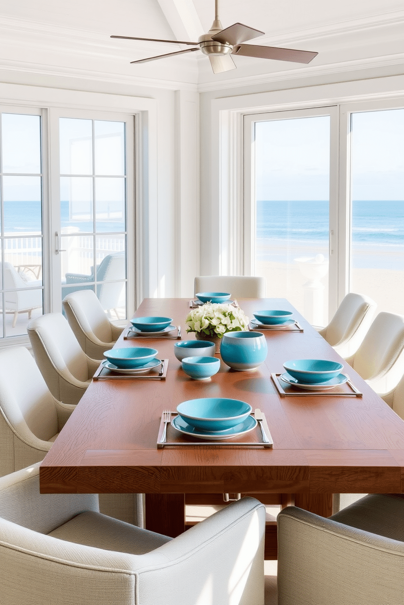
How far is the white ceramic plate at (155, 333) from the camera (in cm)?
275.4
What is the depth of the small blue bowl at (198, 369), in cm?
195.3
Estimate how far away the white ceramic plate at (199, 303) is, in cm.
354.1
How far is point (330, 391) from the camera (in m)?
1.86
